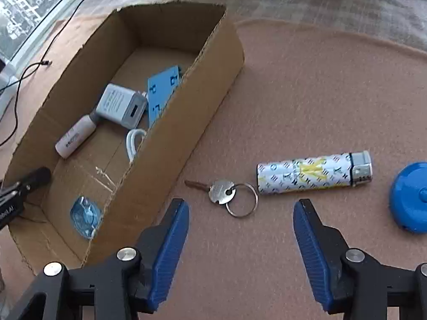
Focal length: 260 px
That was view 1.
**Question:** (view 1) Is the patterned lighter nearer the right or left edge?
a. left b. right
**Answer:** b

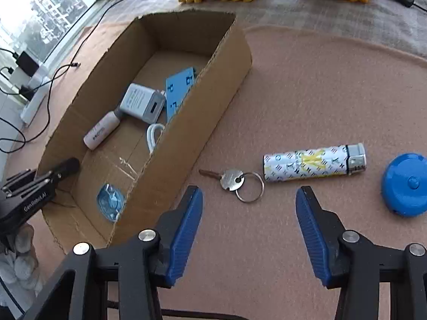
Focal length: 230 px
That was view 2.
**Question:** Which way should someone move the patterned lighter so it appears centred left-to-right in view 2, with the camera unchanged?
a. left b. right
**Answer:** a

